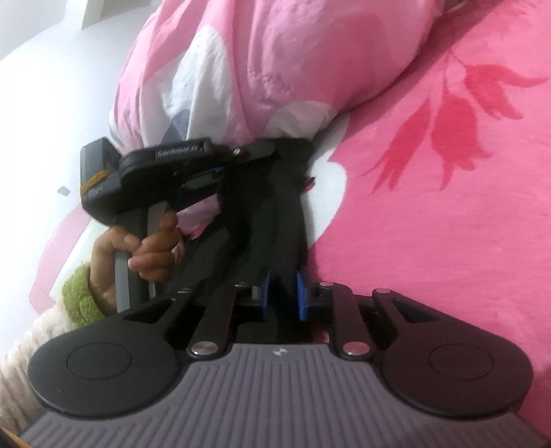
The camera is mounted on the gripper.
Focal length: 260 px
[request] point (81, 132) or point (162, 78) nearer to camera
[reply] point (162, 78)
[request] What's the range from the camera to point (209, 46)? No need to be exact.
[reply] 0.18 metres
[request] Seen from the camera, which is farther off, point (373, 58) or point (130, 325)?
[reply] point (373, 58)
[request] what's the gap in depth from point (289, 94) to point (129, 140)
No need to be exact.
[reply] 0.11 metres
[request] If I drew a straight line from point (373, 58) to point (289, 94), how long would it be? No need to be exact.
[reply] 0.08 metres
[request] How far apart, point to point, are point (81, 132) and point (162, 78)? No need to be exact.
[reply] 1.64 metres
